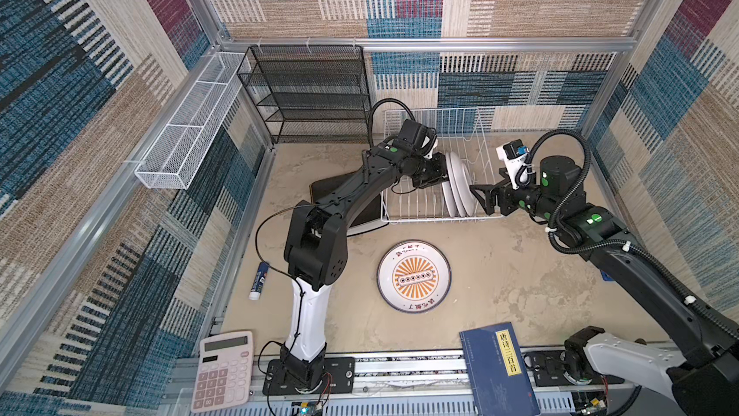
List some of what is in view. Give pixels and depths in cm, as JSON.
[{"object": "pink calculator", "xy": [223, 372], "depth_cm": 73.9}, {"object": "aluminium front rail", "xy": [430, 384], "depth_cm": 73.9}, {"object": "black mesh shelf rack", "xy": [292, 88], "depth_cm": 109.7}]
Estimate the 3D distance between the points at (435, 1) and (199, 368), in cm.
106.0
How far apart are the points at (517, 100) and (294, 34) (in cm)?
75.6
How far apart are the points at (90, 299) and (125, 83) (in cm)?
40.3
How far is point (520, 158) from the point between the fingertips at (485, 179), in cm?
13.5
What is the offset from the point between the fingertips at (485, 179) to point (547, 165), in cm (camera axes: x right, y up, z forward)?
7.0, 3.1, -18.1
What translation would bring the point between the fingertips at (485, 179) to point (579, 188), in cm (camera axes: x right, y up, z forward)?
11.7, -0.8, -20.0
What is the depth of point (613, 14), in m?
0.923
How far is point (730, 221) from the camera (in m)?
0.692
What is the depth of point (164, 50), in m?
0.756
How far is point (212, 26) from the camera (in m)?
0.898
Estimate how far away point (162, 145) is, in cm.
70.6
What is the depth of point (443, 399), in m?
0.723
